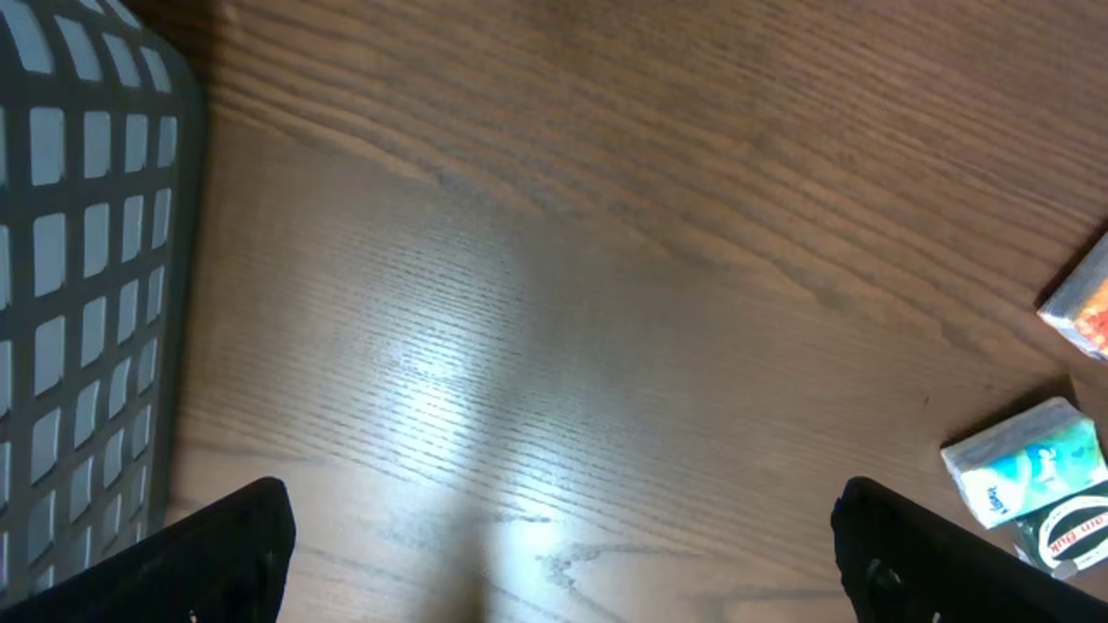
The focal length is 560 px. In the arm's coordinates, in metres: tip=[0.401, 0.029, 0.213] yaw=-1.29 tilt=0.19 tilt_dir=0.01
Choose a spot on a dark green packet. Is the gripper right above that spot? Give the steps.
Dark green packet: pixel (1063, 530)
Spot straight below the gripper: (535, 267)
Error right in the picture ≈ 0.328 m
Error up in the picture ≈ -0.162 m
Picture right, in the arm's axes = (cos(yaw), sin(yaw)) = (cos(-1.29), sin(-1.29)) = (0.277, -0.961)
Picture up, in the arm's axes = (-sin(yaw), cos(yaw)) = (0.961, 0.277)
Move = error right * picture right + error up * picture up = 0.328 * (0.277, -0.961) + (-0.162) * (0.961, 0.277) = (-0.065, -0.360) m
Target = tip + move = (0.401, 0.029) + (-0.065, -0.360) = (0.336, -0.331) m
Distance to move = sqrt((-0.065)^2 + (-0.360)^2) = 0.366 m
Lined up (within 0.02 m)? 0.366 >= 0.02, so no
